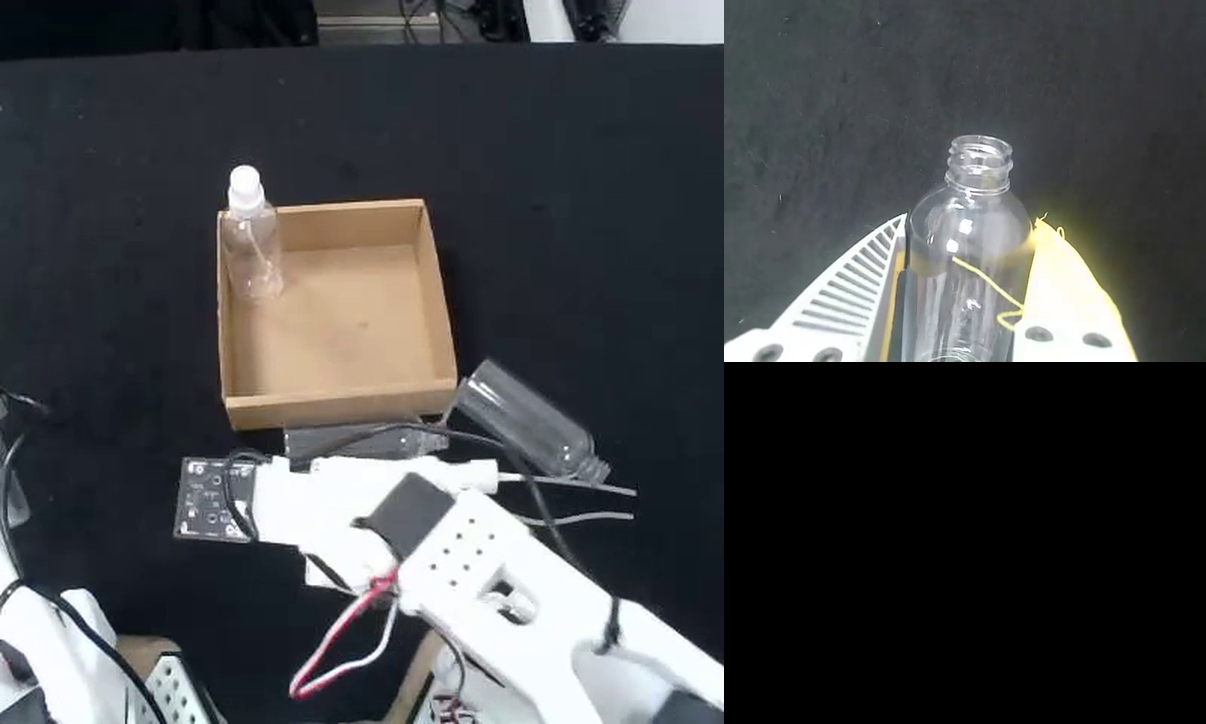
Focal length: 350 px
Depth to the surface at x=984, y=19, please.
Looks like 8.1 inches.

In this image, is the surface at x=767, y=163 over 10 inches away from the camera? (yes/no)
No.

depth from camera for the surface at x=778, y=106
The surface at x=778, y=106 sits about 8.0 inches away.

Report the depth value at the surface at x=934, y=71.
Approximately 8.0 inches.

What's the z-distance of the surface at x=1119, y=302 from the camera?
That's 7.5 inches.

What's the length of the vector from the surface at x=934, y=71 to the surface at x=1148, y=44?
That's roughly 4.9 inches.

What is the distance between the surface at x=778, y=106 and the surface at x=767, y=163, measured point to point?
Estimated: 1.4 inches.

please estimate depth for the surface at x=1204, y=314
Depth: 7.5 inches.

